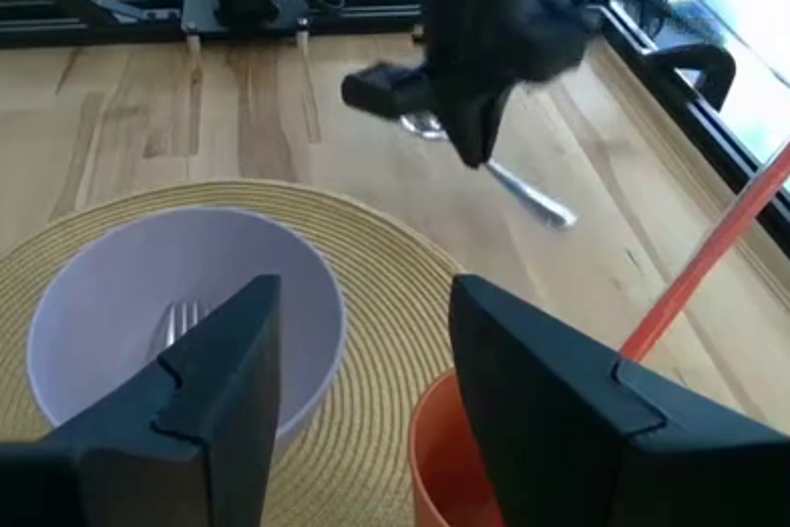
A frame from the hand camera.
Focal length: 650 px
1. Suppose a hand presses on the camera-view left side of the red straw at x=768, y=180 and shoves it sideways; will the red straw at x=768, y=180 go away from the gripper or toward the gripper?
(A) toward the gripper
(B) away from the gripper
B
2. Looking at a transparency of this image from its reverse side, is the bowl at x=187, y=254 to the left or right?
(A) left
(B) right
B
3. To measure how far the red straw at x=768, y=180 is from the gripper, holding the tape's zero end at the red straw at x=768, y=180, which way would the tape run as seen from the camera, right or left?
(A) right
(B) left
B
